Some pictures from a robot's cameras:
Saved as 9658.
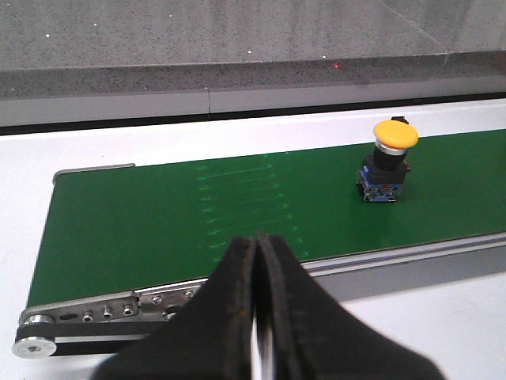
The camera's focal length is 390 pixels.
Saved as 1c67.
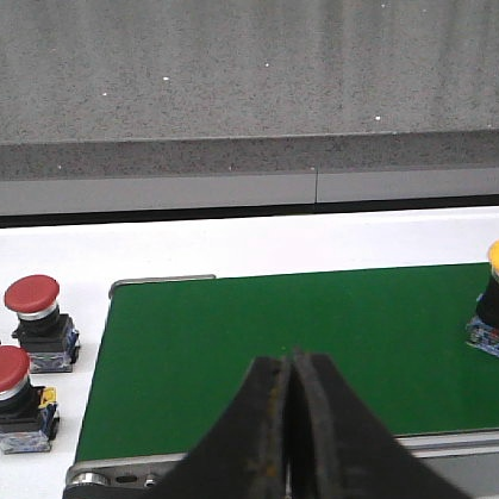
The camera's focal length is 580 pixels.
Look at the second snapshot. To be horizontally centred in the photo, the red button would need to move right.
